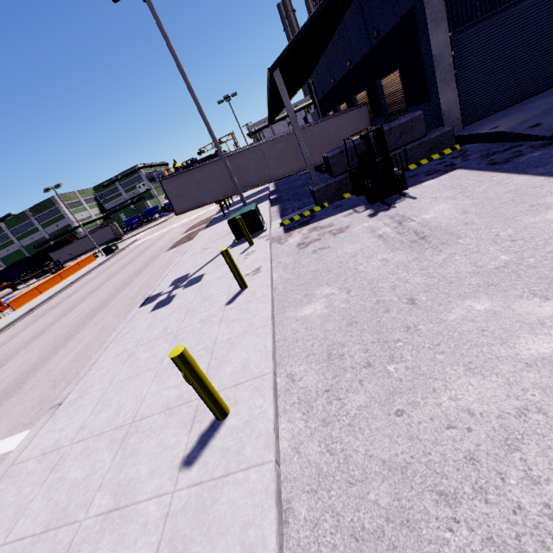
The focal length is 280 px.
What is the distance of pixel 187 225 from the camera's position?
2958 centimetres

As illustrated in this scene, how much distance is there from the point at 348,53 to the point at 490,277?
2049 centimetres

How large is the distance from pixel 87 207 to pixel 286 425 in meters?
92.2

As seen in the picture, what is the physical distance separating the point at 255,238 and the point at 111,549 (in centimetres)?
964

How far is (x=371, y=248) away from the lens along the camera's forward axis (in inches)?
261

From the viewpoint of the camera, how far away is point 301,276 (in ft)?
22.5

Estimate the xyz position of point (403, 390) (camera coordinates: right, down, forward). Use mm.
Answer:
(1463, 1314, 3174)

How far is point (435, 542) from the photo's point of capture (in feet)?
6.72

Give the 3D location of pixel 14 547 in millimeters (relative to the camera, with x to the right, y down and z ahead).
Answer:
(-3192, 3297, 3365)

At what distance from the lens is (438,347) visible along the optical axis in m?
3.48

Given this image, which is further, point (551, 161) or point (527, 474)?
point (551, 161)

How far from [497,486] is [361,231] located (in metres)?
6.37

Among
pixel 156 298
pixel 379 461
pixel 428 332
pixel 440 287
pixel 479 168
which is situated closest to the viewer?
pixel 379 461

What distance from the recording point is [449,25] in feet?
34.1

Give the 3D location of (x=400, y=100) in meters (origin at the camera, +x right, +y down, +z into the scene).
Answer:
(6.67, -9.45, 14.87)

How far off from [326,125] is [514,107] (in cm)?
1042

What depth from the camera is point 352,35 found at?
16797mm

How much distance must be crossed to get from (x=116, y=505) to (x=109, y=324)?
858 cm

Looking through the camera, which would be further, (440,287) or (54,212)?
(54,212)

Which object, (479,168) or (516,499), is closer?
(516,499)

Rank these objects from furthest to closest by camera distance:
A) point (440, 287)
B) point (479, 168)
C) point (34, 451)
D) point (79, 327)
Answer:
point (79, 327) → point (479, 168) → point (34, 451) → point (440, 287)

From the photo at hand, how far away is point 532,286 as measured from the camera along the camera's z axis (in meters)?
3.69

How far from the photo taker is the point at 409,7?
1102cm
